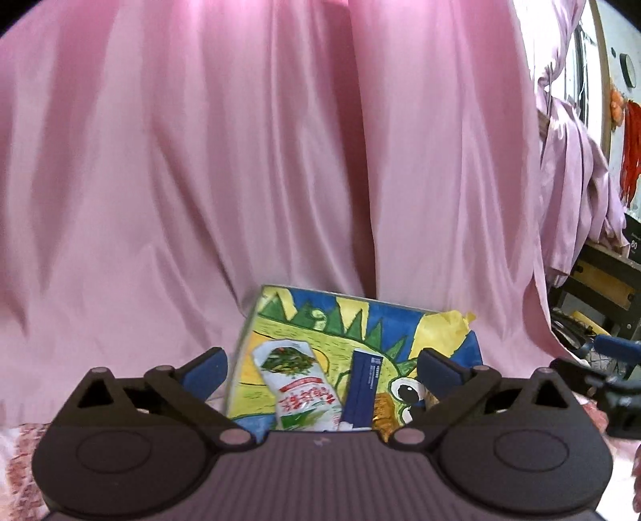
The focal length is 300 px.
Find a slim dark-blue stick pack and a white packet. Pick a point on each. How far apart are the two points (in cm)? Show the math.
Slim dark-blue stick pack: at (363, 387), depth ≈ 36.4 cm
White packet: at (299, 391), depth ≈ 33.5 cm
Offset across the image ≈ 8.2 cm
Depth offset = 36.4 - 33.5 = 2.9 cm
Total distance = √(offset across the image² + depth offset²) = √(8.2² + 2.9²) = 8.7 cm
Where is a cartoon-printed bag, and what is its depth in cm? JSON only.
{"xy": [321, 321], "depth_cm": 45.3}
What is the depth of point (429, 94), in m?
0.33
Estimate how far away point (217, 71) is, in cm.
27.8
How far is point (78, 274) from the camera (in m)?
0.32
